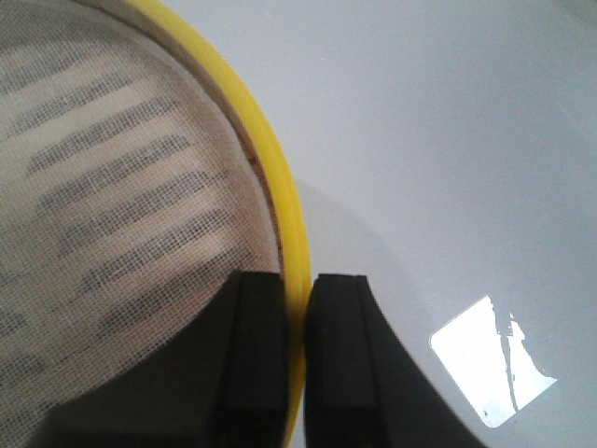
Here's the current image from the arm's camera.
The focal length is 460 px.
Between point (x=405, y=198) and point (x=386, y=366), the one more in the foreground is point (x=386, y=366).
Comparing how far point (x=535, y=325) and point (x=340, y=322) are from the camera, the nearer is point (x=340, y=322).
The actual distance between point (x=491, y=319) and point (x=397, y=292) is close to 4.9 cm.
